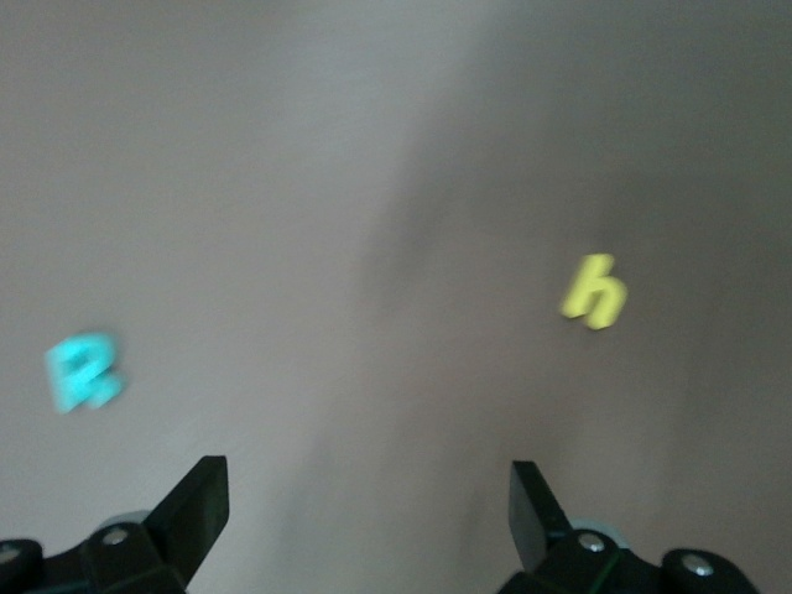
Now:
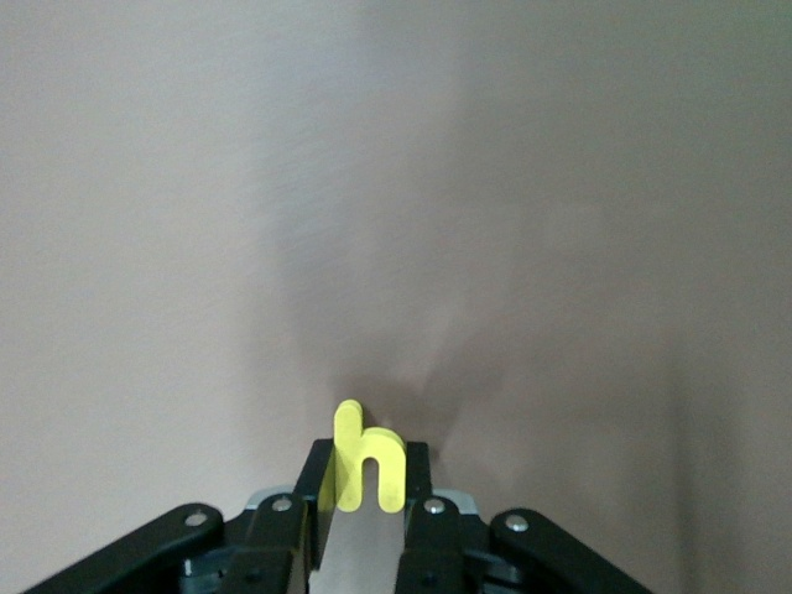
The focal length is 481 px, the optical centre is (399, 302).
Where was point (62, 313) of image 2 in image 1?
[330, 122]
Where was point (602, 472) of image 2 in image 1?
[649, 349]
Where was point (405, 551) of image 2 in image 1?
on the gripper
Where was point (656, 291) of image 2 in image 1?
[725, 246]
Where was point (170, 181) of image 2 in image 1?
[438, 57]
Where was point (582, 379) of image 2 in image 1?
[659, 286]
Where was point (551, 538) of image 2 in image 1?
on the gripper
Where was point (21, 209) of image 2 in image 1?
[326, 39]
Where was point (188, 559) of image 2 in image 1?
on the gripper
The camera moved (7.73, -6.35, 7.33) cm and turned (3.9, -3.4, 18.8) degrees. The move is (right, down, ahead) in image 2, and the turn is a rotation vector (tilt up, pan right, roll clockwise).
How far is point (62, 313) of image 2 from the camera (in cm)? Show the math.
Match in image 1: (330, 122)
Lens distortion: small
Corrected for the turn = (330, 122) rotated by (-3.9, 3.4, -18.8) degrees = (312, 185)
Shift in x = 312 - 62 = 250 px
Pixels from centre = 312 - 399 = -87 px
Depth = (focal length * move right - pixels from centre * move ahead) / shift = (481 * 7.73 - (-87) * 7.33) / 250 = (3718.13 - (-637.71)) / 250 = 4355.84 / 250 = 17.4 cm
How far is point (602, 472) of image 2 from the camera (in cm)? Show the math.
Match in image 1: (649, 349)
Lens distortion: small
Corrected for the turn = (649, 349) rotated by (-3.9, 3.4, -18.8) degrees = (694, 293)
Shift in y = 293 - 472 = -179 px
Pixels from centre = 293 - 302 = -9 px
Depth = (focal length * move down - pixels from centre * move ahead) / shift = (481 * (-6.35) - (-9) * 7.33) / (-179) = (-3054.35 - (-65.97)) / (-179) = -2988.38 / (-179) = 16.7 cm
